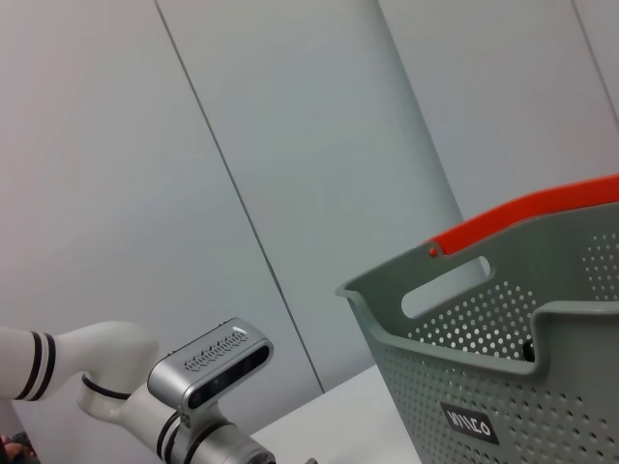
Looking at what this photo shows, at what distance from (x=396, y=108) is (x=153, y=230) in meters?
0.441

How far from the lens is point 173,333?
2.826 ft

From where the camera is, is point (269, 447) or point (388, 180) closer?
point (269, 447)

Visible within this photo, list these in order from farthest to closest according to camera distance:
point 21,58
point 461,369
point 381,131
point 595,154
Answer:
point 381,131
point 21,58
point 595,154
point 461,369

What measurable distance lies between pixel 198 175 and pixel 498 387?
24.95 inches

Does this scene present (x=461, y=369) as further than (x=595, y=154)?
No

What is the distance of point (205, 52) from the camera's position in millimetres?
882

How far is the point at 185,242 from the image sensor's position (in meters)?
0.869

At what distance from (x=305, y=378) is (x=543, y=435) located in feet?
2.085

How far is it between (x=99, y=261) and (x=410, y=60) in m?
0.549

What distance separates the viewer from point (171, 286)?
0.862 meters

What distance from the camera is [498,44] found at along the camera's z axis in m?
0.724

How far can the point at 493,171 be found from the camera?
2.789 ft

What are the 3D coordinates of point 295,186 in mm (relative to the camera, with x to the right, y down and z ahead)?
(-32, -78, 925)

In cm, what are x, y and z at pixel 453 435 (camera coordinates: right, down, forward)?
(9.8, 14.2, 41.8)

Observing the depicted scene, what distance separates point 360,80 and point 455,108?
0.585 ft

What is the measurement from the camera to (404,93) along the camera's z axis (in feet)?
3.223

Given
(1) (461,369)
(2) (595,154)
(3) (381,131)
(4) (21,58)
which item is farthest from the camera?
(3) (381,131)

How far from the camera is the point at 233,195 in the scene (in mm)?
893

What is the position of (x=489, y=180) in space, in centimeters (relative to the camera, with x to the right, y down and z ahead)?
(25.8, -8.1, 86.9)

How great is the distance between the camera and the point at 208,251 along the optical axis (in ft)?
2.888

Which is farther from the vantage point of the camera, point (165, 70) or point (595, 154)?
point (165, 70)

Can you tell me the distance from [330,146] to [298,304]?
0.260m
